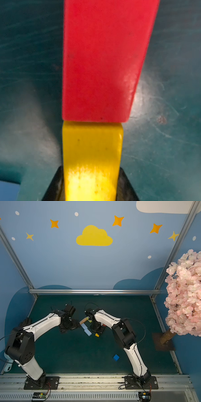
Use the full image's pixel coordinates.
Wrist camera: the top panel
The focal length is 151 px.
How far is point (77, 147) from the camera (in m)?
0.072
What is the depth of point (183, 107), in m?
0.086
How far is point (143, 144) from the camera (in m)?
0.096
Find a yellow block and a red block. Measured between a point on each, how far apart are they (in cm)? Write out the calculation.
Yellow block: pixel (91, 147), depth ≈ 7.2 cm
Red block: pixel (106, 46), depth ≈ 5.5 cm
Difference across the image ≈ 4.0 cm
Depth difference = 7.2 − 5.5 = 1.7 cm
Straight-line distance = √(difference across the image² + depth difference²) = √(4.0² + 1.7²) = 4.3 cm
